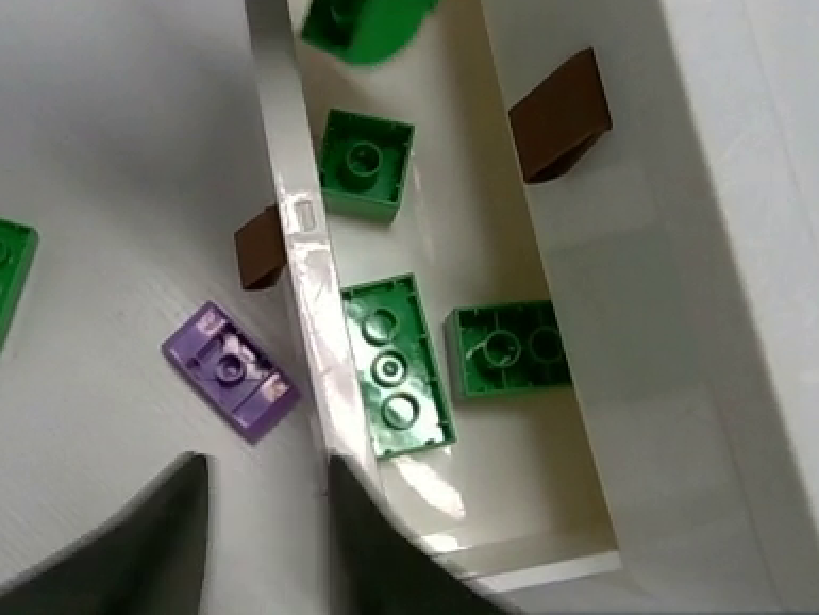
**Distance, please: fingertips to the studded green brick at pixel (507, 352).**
Approx. 17.0 centimeters.

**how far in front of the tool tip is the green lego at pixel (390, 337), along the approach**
Approx. 12.2 centimeters.

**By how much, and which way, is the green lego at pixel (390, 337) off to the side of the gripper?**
Right: 3.7 centimeters.

